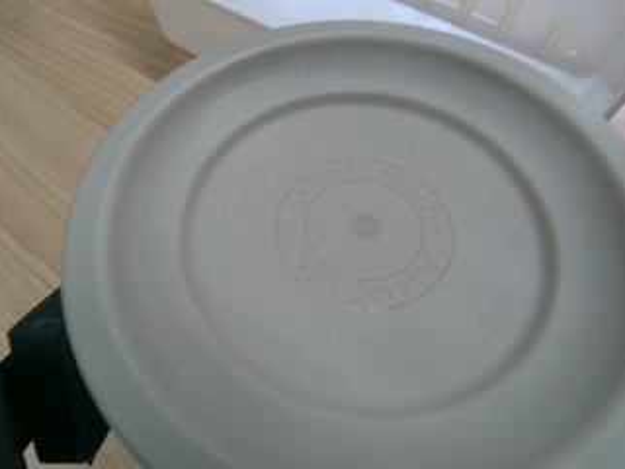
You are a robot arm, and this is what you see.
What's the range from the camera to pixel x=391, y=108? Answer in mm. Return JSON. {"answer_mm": 91}
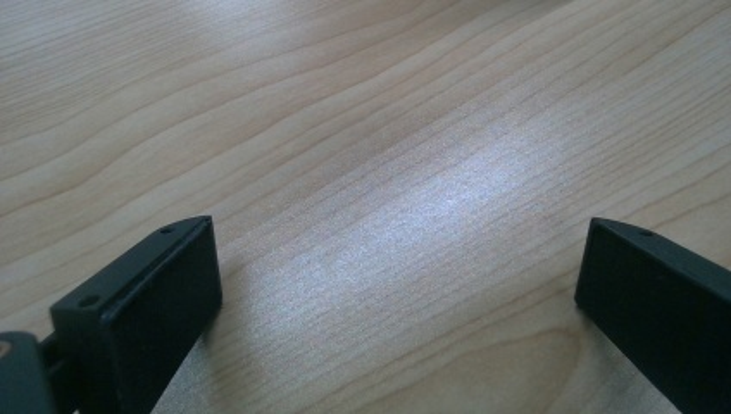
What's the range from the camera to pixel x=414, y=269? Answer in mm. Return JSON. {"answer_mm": 100}
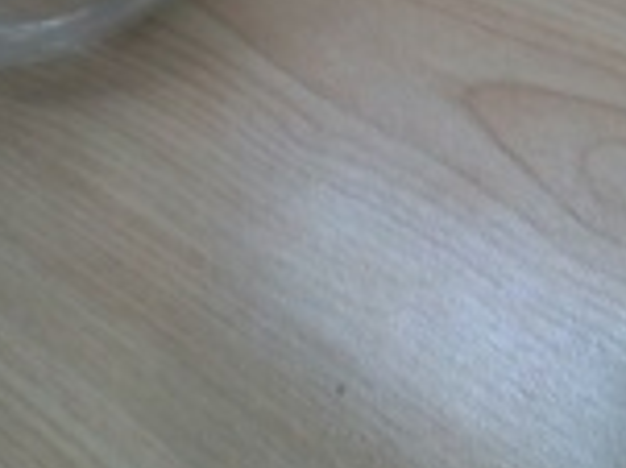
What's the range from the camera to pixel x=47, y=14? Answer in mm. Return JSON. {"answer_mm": 143}
